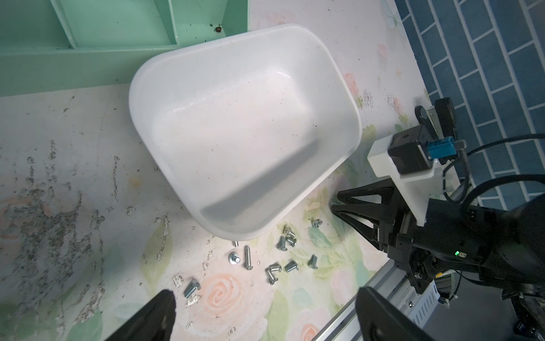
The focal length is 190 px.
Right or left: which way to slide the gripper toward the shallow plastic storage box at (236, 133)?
Left.
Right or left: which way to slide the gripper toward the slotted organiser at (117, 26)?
Left.
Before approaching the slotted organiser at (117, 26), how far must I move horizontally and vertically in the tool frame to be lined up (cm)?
Left by 13.8 cm, up by 12.7 cm.
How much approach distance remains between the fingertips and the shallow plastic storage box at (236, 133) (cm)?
17.8 cm.
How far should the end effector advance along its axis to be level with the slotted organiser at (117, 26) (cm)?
15.6 cm.
